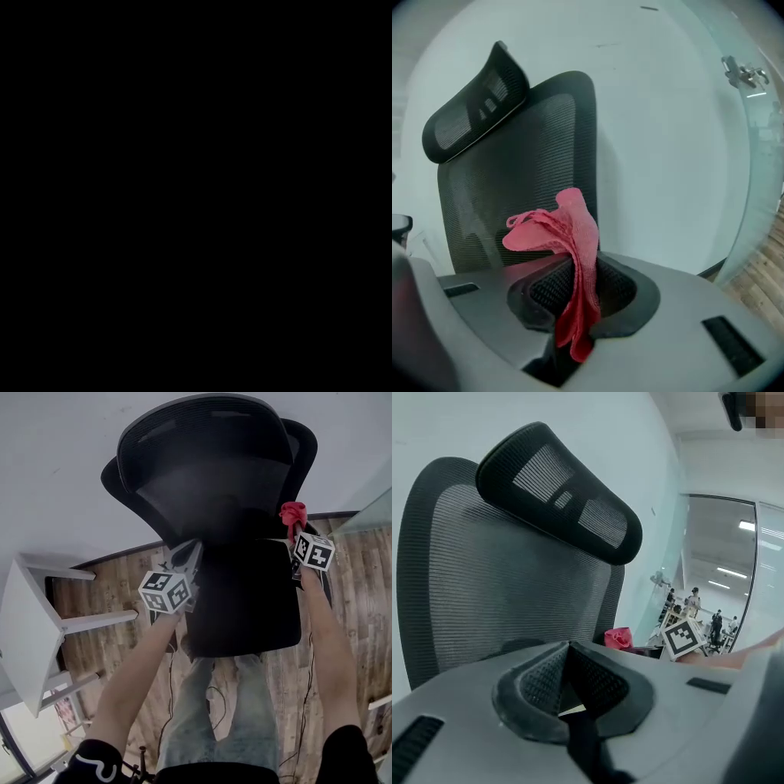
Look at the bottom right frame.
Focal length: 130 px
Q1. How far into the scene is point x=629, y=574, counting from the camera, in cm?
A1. 73.9 cm

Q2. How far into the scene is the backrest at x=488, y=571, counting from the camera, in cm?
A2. 16.2 cm

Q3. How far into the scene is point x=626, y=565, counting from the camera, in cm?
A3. 69.0 cm

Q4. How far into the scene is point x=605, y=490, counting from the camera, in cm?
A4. 27.1 cm

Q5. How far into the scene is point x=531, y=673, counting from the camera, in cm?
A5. 6.6 cm

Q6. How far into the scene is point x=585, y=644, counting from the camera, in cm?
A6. 10.4 cm

